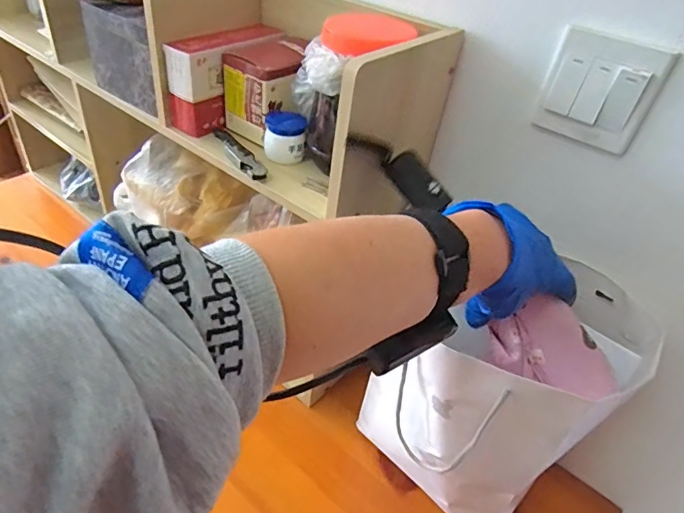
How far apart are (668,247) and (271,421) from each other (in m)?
0.470

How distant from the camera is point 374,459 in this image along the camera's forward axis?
61.0 centimetres

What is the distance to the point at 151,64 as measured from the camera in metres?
0.519

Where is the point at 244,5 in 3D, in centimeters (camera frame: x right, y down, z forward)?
(-11.7, -30.1, 57.1)

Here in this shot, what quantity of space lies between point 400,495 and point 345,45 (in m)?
0.505

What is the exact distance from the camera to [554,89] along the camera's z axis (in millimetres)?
436

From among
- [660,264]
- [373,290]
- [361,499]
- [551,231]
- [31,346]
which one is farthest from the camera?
[361,499]

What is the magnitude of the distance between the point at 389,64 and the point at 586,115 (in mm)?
182

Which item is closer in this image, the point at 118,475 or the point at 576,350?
the point at 118,475

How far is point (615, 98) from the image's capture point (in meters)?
0.411

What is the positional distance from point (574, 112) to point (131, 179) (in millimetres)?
519

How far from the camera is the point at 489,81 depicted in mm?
477

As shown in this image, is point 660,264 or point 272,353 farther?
point 660,264

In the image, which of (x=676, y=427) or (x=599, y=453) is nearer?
(x=676, y=427)

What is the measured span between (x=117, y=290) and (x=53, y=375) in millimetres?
32

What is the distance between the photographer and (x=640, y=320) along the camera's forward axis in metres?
0.463

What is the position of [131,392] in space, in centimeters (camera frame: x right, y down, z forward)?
(-6.3, 4.0, 13.9)

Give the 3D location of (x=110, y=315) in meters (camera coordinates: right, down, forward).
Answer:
(-0.074, 0.019, 0.150)

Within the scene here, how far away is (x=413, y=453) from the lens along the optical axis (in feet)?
1.672

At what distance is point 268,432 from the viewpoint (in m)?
0.601

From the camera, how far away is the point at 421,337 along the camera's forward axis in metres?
0.299

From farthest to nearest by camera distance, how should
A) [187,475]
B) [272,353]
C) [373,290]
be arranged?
[373,290], [272,353], [187,475]

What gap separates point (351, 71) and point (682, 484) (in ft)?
1.776
